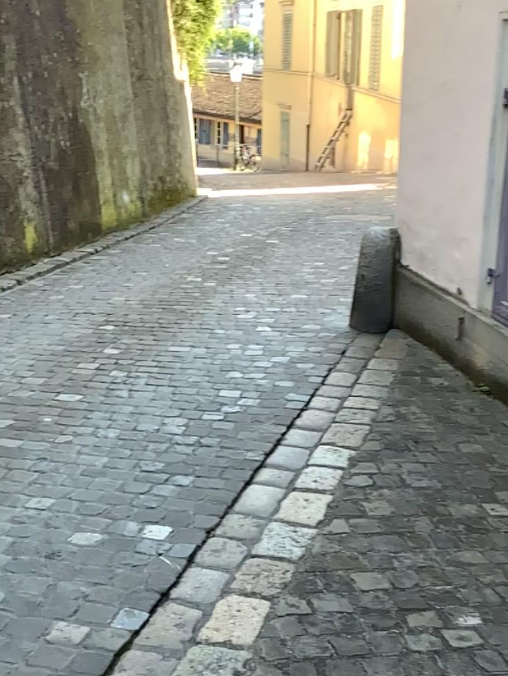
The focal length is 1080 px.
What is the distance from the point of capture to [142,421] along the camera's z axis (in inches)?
169

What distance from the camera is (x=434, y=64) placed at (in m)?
4.96

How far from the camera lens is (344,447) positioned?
156 inches

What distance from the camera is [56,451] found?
3.93 m

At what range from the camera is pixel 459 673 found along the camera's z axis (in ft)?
8.28

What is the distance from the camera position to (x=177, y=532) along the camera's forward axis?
10.7 ft

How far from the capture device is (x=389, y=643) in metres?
2.62

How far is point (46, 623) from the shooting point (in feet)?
8.93
